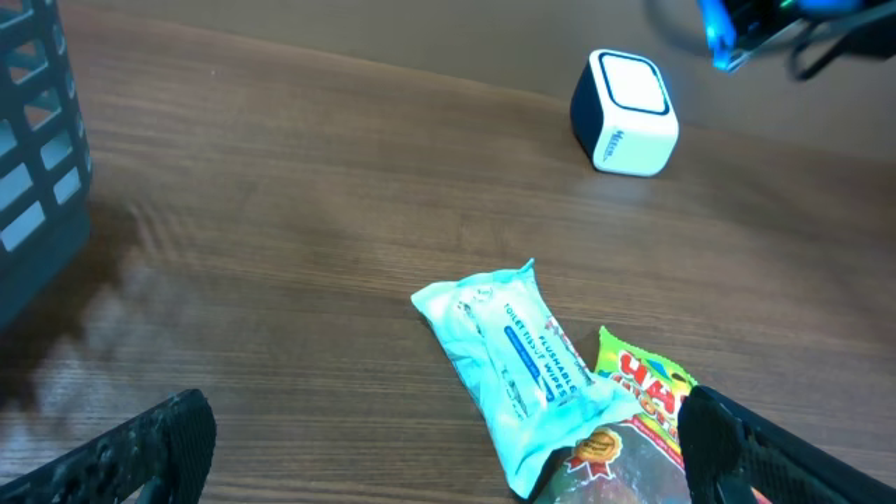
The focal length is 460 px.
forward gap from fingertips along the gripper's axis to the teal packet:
9.5 centimetres
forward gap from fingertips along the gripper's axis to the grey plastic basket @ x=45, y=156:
14.3 centimetres
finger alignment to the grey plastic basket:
left: 19.4 centimetres, up: 1.9 centimetres
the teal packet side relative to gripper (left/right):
right
